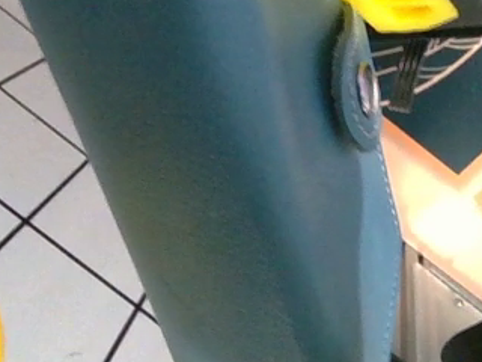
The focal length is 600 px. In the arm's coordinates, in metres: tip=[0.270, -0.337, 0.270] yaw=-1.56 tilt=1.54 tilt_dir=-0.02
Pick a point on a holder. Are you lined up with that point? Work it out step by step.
Holder: at (214, 118)
Where the gripper would land, going straight down: (248, 321)
Offset right in the image ≈ -0.027 m
Offset up in the image ≈ -0.006 m (measured parallel to the ground, though from here the point appears above the landing spot)
Image right, in the arm's axes = (cos(yaw), sin(yaw)) = (cos(-1.56), sin(-1.56)) = (0.011, -1.000)
Image up, in the arm's axes = (-sin(yaw), cos(yaw)) = (1.000, 0.011)
Move = offset right × image right + offset up × image up = -0.027 × (0.011, -1.000) + (-0.006) × (1.000, 0.011) = (-0.006, 0.027) m
Goal = tip + move = (0.270, -0.337) + (-0.006, 0.027) = (0.264, -0.310) m
Distance to move = √((-0.006)² + 0.027²) = 0.028 m
Lined up (within 0.02 m)? 0.028 ≥ 0.02, so no
